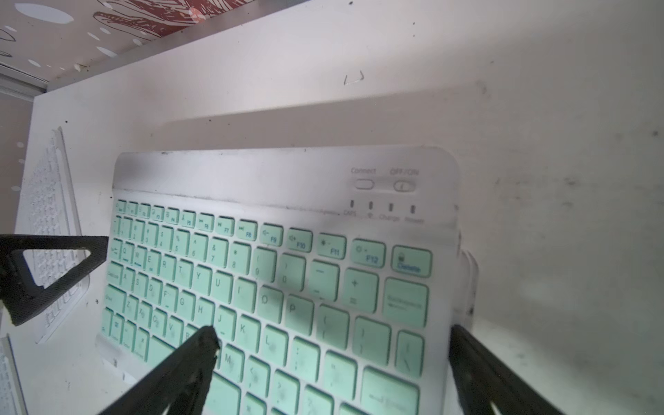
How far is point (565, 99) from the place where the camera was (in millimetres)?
100

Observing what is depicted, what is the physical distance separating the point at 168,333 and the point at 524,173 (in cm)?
21.3

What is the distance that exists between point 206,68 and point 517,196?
0.246 metres

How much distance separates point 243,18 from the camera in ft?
0.724

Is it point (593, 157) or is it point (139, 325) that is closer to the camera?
point (593, 157)

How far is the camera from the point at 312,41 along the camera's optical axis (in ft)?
0.527

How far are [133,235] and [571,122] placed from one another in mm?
262

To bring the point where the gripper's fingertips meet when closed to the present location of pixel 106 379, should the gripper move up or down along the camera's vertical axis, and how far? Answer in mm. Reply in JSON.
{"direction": "down", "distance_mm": 118}

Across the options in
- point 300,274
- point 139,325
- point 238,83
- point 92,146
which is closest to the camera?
point 300,274

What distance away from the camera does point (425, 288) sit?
0.274ft

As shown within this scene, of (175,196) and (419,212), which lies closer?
(419,212)

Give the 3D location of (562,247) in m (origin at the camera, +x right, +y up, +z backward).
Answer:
(0.097, -0.017, -0.097)

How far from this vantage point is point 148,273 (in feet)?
0.523

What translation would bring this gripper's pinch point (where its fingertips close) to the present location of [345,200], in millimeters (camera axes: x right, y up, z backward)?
(6, 52, -4)

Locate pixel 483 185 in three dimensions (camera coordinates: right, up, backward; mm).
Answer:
(73, 9, -111)

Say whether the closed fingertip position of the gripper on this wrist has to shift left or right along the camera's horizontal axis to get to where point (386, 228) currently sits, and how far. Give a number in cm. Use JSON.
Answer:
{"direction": "right", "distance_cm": 2.1}

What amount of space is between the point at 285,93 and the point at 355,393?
0.168m

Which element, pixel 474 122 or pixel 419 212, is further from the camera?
pixel 474 122

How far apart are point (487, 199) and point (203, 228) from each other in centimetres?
15.2

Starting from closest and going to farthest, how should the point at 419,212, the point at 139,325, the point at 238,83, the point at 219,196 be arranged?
the point at 419,212
the point at 219,196
the point at 139,325
the point at 238,83

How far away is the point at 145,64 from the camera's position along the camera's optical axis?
25.6 cm

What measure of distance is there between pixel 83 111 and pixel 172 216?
314 millimetres

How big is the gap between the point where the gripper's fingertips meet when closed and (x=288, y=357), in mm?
28

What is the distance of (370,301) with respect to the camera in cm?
9.2

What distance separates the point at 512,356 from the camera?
10.2 cm

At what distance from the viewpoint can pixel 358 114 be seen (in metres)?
0.142

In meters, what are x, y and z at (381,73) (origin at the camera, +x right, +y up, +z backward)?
(0.030, 0.072, -0.137)
